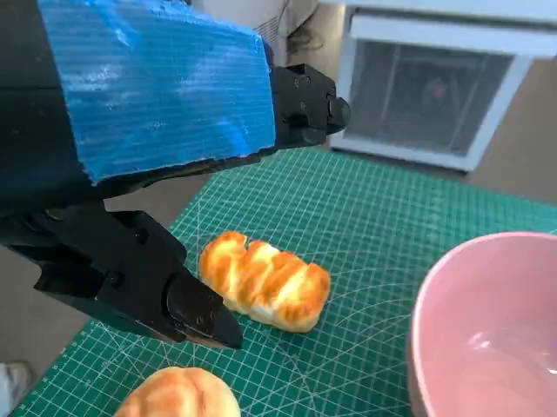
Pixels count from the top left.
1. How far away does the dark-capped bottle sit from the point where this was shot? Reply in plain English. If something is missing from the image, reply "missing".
missing
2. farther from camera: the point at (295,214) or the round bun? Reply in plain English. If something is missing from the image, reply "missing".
I'd go with the point at (295,214).
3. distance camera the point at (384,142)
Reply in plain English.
About 143.9 cm from the camera.
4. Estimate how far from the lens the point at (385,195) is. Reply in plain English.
It's 39.5 cm away.
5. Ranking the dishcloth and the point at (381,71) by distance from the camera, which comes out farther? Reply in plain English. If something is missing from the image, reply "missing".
missing
